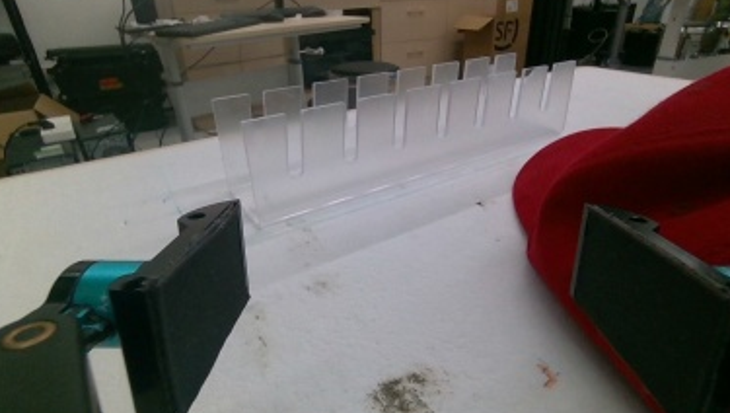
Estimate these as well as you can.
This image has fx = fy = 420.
Between pixel (x=366, y=53) and pixel (x=269, y=375), the greater distance from the camera belongs to pixel (x=366, y=53).
Depth-wise, of pixel (x=620, y=279) and the cap seen at (x=674, y=166), the nearer is pixel (x=620, y=279).
The camera sees pixel (x=36, y=51) at a depth of 2387 millimeters.
The Euclidean distance from pixel (x=269, y=375) to the cap seen at (x=674, y=166) measures 168 millimeters.
The camera is separated from pixel (x=713, y=219) by 131 millimeters.
The camera sees pixel (x=396, y=187) at a depth of 307 millimeters.
Seen from the camera, pixel (x=627, y=28) lies at a depth of 2811 millimeters.
Measured in 3D, the distance from pixel (x=396, y=187) to pixel (x=36, y=51) is 2939 millimeters.
